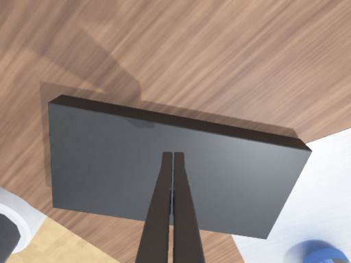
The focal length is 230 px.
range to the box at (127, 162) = 21.9 cm
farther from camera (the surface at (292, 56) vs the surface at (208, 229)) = The surface at (208, 229)
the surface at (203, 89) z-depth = 21.5 cm
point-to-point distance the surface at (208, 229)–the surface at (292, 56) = 19.5 cm
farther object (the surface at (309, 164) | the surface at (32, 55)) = The surface at (309, 164)
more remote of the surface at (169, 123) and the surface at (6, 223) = The surface at (6, 223)
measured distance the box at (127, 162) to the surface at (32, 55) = 12.8 cm
